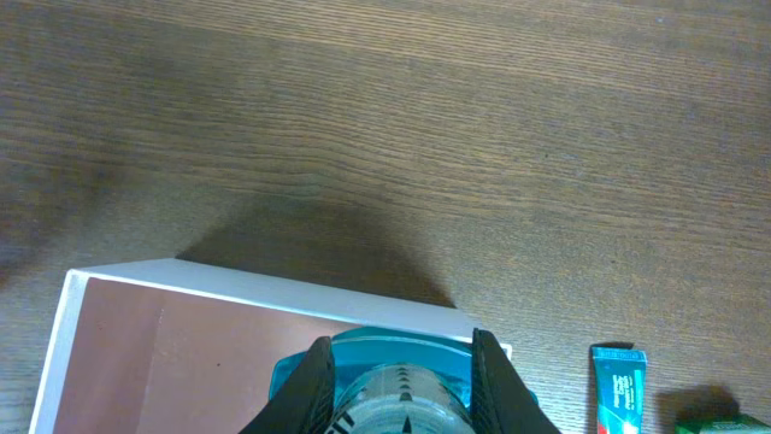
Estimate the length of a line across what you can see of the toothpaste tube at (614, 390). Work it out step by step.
Real span ≈ 2.9 cm
Opposite edges: (596, 390), (642, 390)
Span in pixels = 642 - 596 = 46 px
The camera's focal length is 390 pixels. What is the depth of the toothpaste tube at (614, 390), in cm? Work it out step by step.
Depth = focal length · real span / span in pixels = 390 · 2.9 / 46 = 24.6 cm
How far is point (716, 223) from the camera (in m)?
0.281
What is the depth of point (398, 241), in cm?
26.4
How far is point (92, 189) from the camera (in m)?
0.252
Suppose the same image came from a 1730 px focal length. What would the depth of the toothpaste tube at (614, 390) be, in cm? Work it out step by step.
Depth = focal length · real span / span in pixels = 1730 · 2.9 / 46 = 109.1 cm
